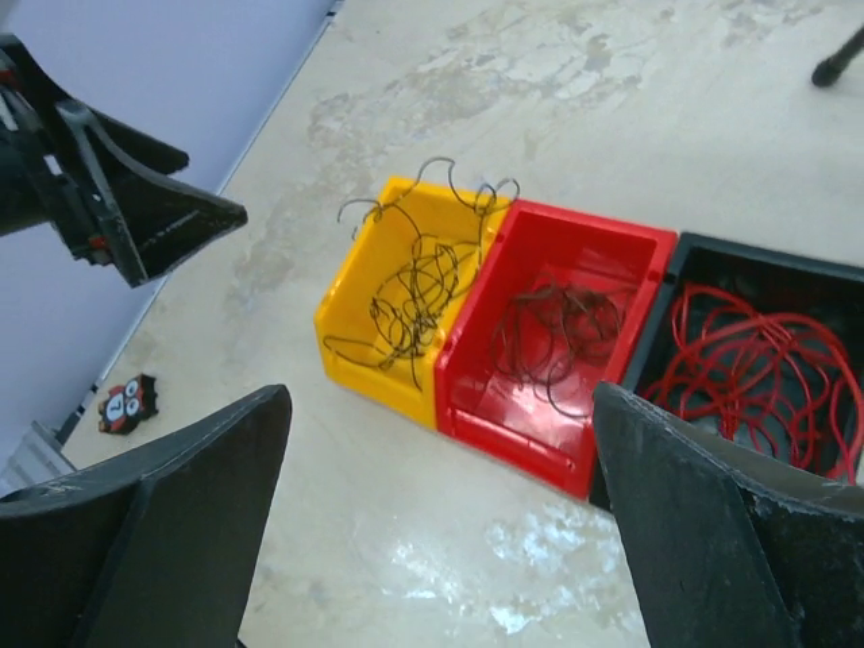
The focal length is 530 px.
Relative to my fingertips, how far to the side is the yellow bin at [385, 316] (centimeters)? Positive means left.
5.0
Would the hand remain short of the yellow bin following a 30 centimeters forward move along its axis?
No.
